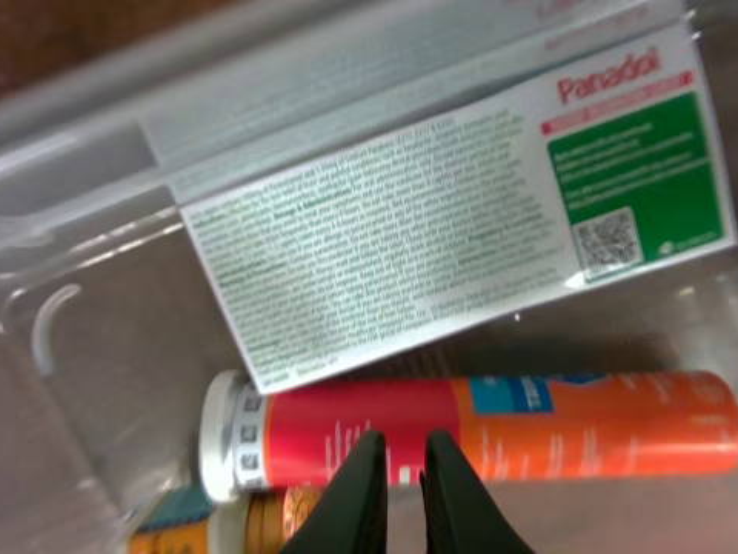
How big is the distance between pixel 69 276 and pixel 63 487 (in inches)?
2.93

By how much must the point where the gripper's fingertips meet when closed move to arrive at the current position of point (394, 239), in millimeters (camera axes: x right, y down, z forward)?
(-1, -42, 19)

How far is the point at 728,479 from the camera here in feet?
0.51

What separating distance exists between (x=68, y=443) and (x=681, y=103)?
0.20 meters

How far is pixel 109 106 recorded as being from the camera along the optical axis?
146mm

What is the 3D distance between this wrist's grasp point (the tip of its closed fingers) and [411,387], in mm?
36

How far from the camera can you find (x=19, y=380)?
0.552ft

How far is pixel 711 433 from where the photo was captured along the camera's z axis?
11.8 centimetres

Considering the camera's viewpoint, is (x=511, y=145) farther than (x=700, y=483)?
No

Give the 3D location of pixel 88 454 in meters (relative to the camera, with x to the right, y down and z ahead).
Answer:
(-0.093, 0.059, 0.172)

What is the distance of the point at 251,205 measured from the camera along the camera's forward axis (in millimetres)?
116

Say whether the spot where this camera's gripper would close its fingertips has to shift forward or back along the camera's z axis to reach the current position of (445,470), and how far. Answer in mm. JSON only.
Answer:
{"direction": "back", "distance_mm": 21}

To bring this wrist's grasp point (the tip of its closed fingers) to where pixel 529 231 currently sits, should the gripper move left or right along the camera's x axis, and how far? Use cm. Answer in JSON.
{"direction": "right", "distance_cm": 2.9}

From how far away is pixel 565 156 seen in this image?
0.10m

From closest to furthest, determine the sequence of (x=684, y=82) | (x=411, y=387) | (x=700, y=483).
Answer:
(x=684, y=82)
(x=411, y=387)
(x=700, y=483)

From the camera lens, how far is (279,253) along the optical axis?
0.12 m

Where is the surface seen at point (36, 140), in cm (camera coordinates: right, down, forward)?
(-9.5, -3.9, 15.0)

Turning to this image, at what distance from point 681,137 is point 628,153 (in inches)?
0.47

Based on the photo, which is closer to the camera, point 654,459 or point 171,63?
point 654,459

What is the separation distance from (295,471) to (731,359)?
0.13 m

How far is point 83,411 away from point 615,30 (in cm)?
18.6

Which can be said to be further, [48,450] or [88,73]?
[48,450]

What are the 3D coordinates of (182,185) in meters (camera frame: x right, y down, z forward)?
(-0.042, -0.021, 0.118)

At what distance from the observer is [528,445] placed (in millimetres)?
121

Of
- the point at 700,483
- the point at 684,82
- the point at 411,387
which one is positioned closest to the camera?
the point at 684,82

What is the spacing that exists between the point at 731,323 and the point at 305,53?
0.486 ft

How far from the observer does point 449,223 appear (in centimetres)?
11.1
